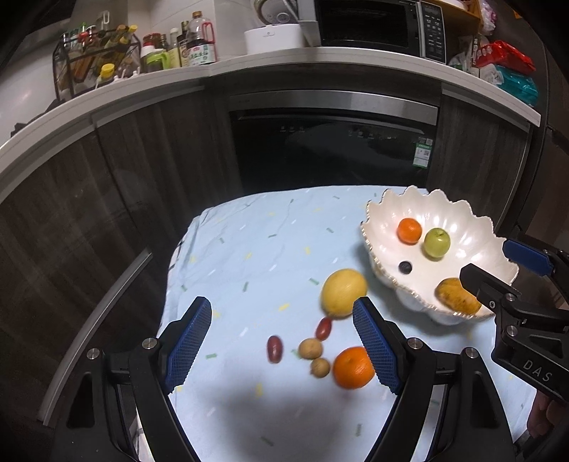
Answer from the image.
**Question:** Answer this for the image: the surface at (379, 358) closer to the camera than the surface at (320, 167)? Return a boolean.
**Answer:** true

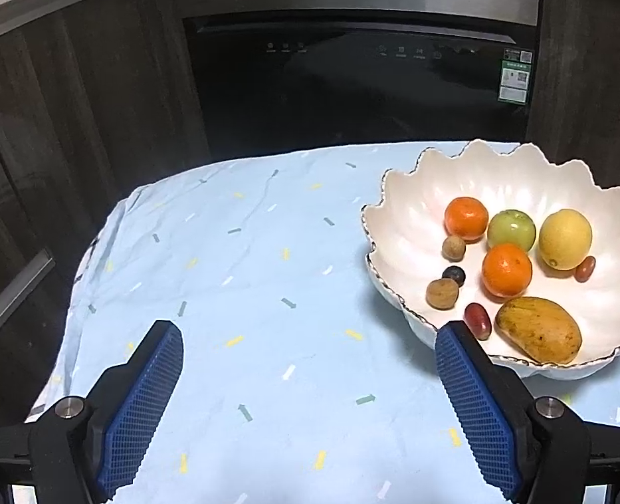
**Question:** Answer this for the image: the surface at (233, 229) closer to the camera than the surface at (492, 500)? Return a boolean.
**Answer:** false

